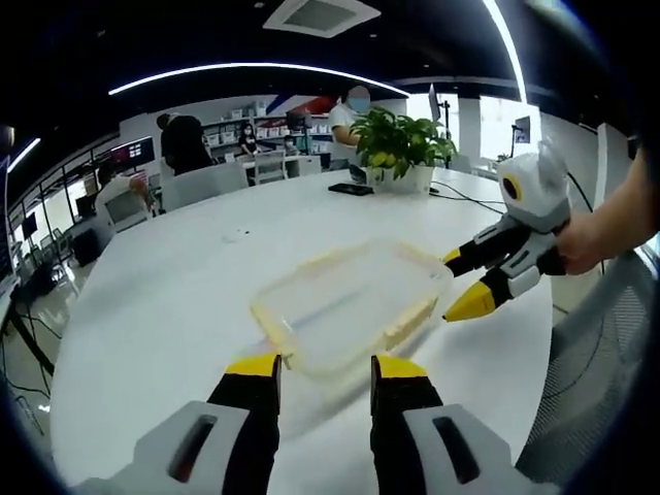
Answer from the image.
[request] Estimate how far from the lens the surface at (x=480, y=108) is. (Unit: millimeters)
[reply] 2984 mm
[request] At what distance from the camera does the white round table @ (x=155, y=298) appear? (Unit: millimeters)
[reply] 271 mm
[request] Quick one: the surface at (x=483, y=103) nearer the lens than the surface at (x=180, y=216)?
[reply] no
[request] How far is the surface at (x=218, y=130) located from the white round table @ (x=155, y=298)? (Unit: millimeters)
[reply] 5444 mm
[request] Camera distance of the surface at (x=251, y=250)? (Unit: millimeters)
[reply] 399 mm
